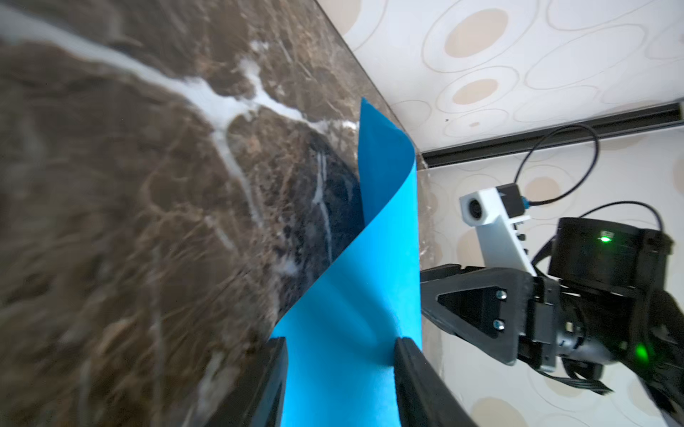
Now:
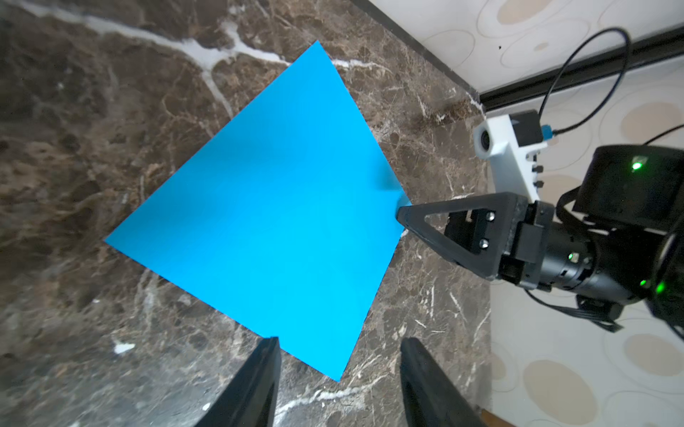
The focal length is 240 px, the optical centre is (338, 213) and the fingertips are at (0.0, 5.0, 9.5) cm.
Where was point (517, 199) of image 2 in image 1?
[524, 277]
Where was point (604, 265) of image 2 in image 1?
[592, 331]
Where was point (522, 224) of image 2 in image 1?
[534, 303]
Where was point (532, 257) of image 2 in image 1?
[548, 337]
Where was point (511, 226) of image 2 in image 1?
[522, 305]
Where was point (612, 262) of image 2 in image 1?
[598, 327]
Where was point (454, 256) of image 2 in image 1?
[470, 339]
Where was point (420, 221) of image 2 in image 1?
[433, 302]
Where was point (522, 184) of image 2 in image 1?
[517, 256]
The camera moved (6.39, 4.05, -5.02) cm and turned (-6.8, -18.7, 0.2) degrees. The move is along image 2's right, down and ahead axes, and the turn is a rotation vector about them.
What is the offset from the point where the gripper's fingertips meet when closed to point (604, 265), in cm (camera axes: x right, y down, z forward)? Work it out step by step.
Match in image 1: (592, 331)
Lens distortion: small
With the camera's turn undone = (592, 331) rotated by (6.8, 18.7, -0.2) degrees = (824, 354)
Parallax in x = 824 - 604 = 220 px
Pixels from centre = 824 - 338 = 486 px
Depth = (focal length · move right - pixels from centre · move ahead) / parallax = (240 · 6.39 - 486 · (-5.02)) / 220 = (1533.6 - (-2439.72)) / 220 = 3973.32 / 220 = 18.1 cm
Right of the camera ≈ 20.1 cm
Down from the camera ≈ 3.7 cm
From the fingertips = (right, down, depth) - fingertips = (20.1, 3.7, 18.1) - (0.0, 5.0, 9.5) = (20.1, -1.3, 8.6) cm
Between the fingers? no
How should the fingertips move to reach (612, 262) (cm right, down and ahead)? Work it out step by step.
Match in image 1: (598, 327)
Lens distortion: small
With the camera's turn undone = (598, 327) rotated by (6.8, 18.7, -0.2) degrees = (840, 351)
Parallax in x = 840 - 612 = 228 px
Pixels from centre = 840 - 338 = 502 px
Depth = (focal length · move right - pixels from centre · move ahead) / parallax = (240 · 6.39 - 502 · (-5.02)) / 228 = (1533.6 - (-2520.04)) / 228 = 4053.64 / 228 = 17.8 cm
Right of the camera ≈ 20.4 cm
Down from the camera ≈ 3.4 cm
From the fingertips = (right, down, depth) - fingertips = (20.4, 3.4, 17.8) - (0.0, 5.0, 9.5) = (20.4, -1.6, 8.3) cm
Between the fingers? no
